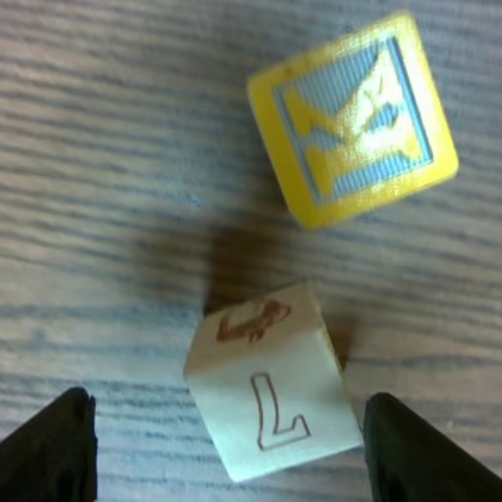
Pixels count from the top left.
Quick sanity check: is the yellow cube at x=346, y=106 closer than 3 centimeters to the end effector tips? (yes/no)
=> no
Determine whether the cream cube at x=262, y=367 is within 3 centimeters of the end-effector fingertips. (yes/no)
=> yes
